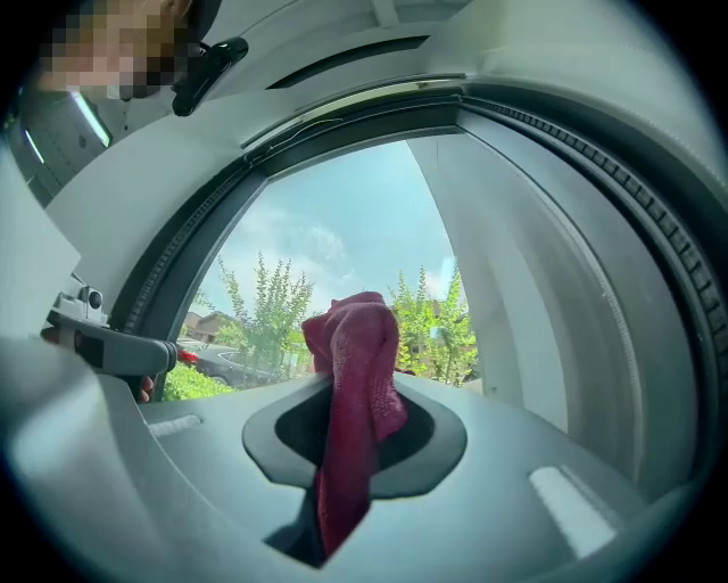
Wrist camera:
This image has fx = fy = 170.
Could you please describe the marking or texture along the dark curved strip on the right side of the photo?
The dark curved strip has a row of evenly repeated, ridge-like segments along it.
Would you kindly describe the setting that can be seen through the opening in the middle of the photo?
It looks out onto a bright outdoor area under a blue sky with some cloud.
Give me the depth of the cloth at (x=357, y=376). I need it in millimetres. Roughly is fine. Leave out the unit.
76
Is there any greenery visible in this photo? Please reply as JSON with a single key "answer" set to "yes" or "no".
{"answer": "yes"}
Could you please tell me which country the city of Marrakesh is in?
Morocco
